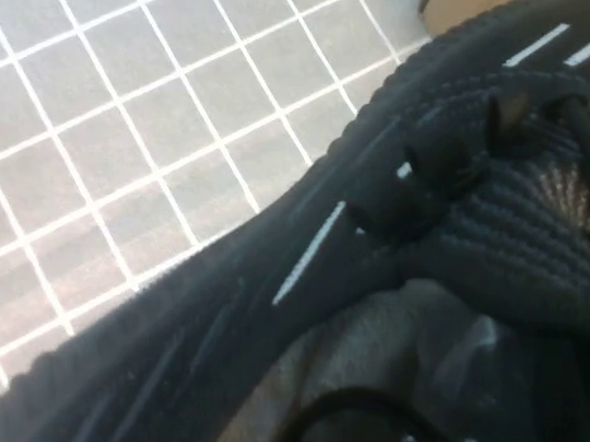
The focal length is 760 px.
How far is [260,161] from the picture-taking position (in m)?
0.432

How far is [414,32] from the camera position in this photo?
0.454 m

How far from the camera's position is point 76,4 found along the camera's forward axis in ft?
1.441

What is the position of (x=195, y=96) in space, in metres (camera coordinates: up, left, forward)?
(0.071, 0.057, 0.435)

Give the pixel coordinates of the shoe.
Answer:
(294, 272)

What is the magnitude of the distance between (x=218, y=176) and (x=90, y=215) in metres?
0.072

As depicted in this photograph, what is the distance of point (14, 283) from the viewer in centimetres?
40.8

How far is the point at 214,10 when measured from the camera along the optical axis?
1.462 feet

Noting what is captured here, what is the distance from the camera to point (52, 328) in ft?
1.330

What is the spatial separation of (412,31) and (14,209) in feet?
0.817

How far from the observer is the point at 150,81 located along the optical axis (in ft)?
1.426

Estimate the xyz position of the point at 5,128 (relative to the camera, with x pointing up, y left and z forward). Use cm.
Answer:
(5.1, 15.9, 42.2)

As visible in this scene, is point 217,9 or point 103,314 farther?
point 217,9

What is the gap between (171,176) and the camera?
0.426m

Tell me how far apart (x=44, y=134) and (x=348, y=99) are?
17.2 cm

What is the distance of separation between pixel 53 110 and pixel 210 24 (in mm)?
102
